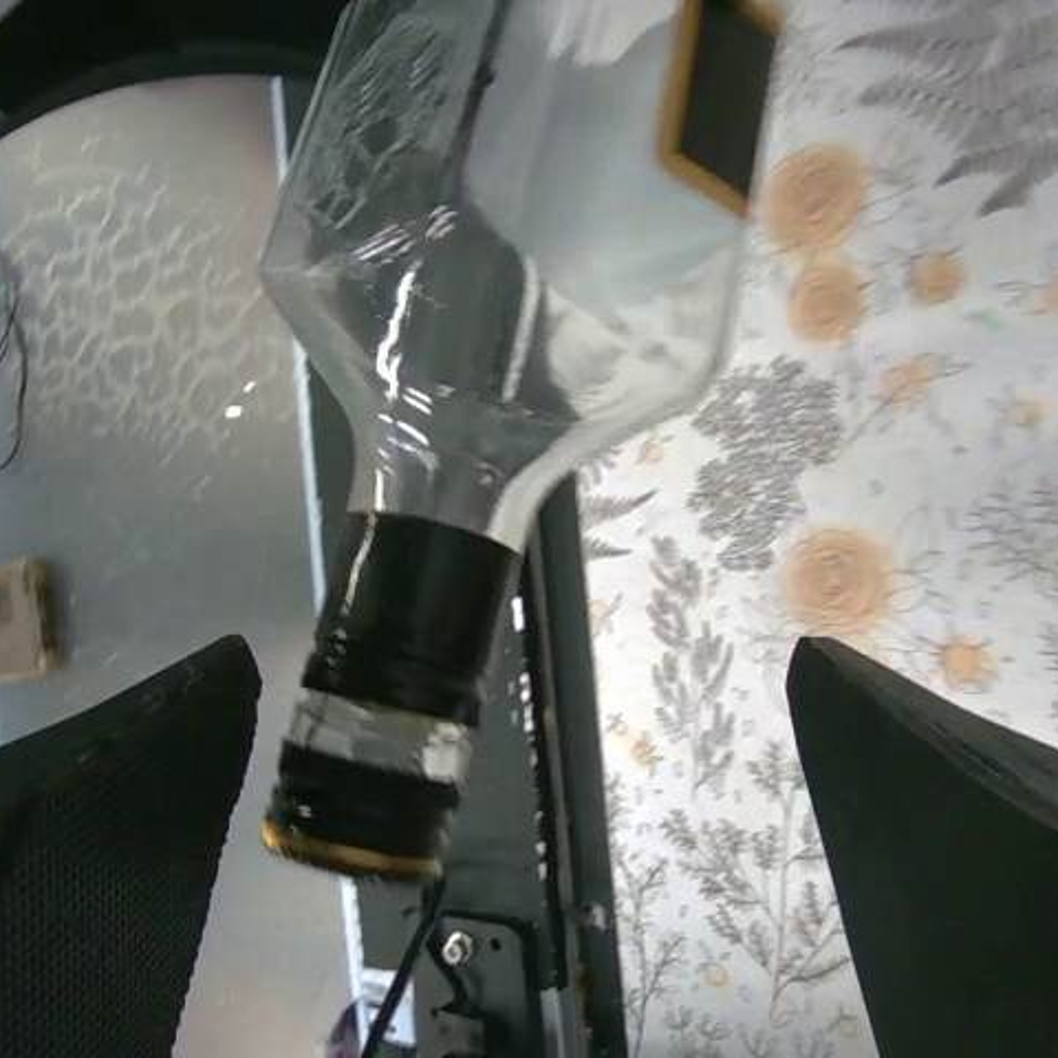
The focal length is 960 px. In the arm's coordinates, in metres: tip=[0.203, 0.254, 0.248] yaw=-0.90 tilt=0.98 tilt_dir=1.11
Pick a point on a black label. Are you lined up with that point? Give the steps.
Black label: at (713, 93)
Where the gripper would land if it went straight down: (526, 657)
Offset right in the picture ≈ 0.024 m
Offset up in the picture ≈ 0.088 m
Picture right, in the arm's axes = (cos(yaw), sin(yaw)) = (cos(-0.90), sin(-0.90)) = (0.622, -0.783)
Picture up, in the arm's axes = (-sin(yaw), cos(yaw)) = (0.783, 0.622)
Move = offset right × picture right + offset up × picture up = 0.024 × (0.622, -0.783) + 0.088 × (0.783, 0.622) = (0.084, 0.036) m
Goal = tip + move = (0.203, 0.254) + (0.084, 0.036) = (0.287, 0.290) m
Length of the move = √(0.084² + 0.036²) = 0.091 m
Lined up (within 0.02 m)? 0.091 ≥ 0.02, so no
